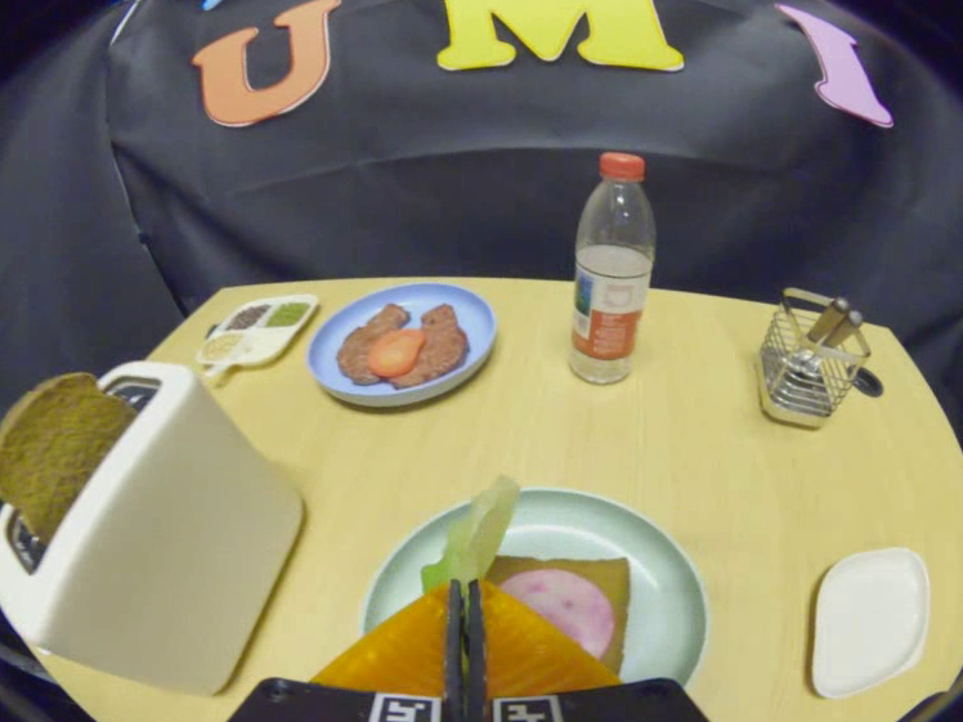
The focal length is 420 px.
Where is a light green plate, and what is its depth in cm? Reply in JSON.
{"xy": [572, 524], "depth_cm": 25.9}
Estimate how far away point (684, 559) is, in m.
0.209
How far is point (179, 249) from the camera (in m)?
0.687
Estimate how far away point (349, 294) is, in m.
0.569
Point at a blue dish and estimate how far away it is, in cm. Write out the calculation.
Pixel: (417, 296)
Edge pixels: (311, 368), (495, 321)
Size in the image = √((495 - 311)² + (368 - 321)²) = 190 px
Real size ≈ 20.9 cm
Depth = focal length × real size / size in the image = 420 × 20.9 / 190 = 46.2 cm
